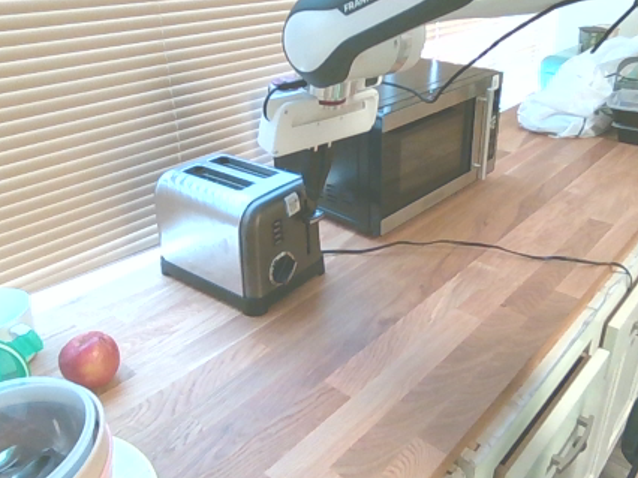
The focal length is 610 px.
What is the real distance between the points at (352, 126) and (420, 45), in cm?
20.1
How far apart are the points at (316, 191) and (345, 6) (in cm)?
35.1
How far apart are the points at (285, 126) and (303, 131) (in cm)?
3.5
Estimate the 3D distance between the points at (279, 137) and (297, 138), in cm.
3.3
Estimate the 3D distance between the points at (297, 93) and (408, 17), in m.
0.264
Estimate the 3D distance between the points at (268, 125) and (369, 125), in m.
0.183
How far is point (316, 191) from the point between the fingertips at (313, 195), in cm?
1.9
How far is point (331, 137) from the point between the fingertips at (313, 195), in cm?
10.6
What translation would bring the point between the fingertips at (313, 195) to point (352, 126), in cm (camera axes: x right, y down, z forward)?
6.1, -9.9, -3.9
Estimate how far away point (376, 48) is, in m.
0.675
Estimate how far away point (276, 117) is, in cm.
77.9
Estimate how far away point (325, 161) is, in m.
0.895
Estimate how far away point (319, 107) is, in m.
0.822
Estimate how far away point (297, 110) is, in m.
0.793
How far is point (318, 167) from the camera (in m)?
0.889
